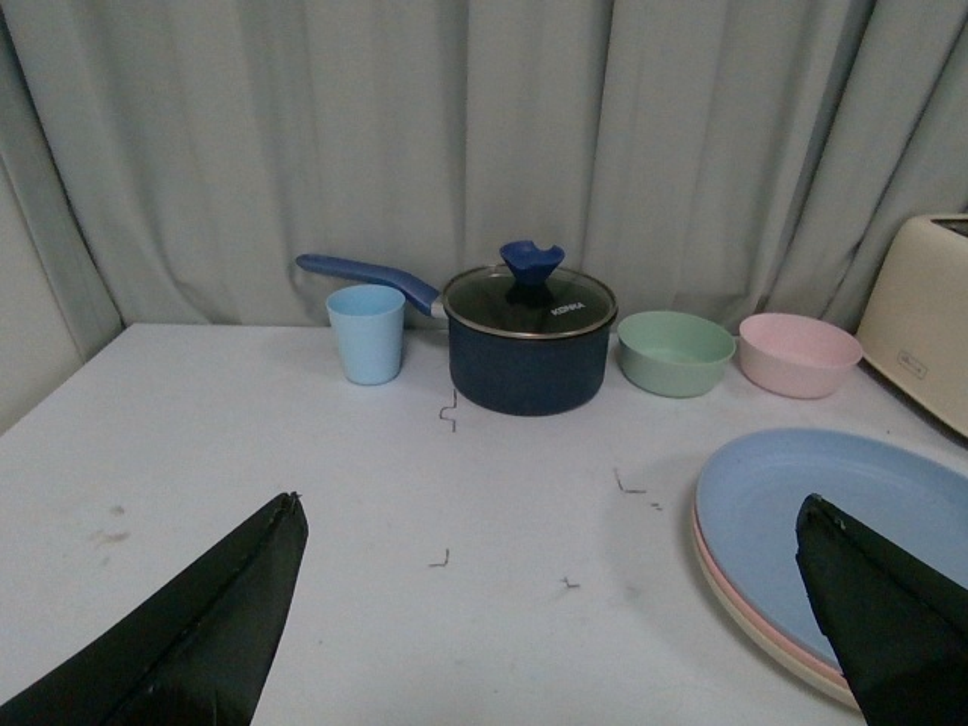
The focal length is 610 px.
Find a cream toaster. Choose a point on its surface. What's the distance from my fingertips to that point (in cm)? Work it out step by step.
Where the fingertips would meet: pixel (536, 499), depth ≈ 10.2 cm
Cream toaster: pixel (912, 333), depth ≈ 59.3 cm
Ahead = object depth − fingertip depth = 59.3 − 10.2 = 49.1 cm
Right of the fingertips ≈ 41.7 cm
Down from the fingertips ≈ -5.9 cm
Total distance = √(ahead² + right² + down²) = √(49.1² + 41.7² + (-5.9)²) = 64.7 cm
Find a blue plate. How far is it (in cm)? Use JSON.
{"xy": [753, 484], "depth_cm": 46.9}
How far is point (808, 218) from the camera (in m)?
0.63
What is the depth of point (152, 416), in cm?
57.0
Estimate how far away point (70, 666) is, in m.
0.06
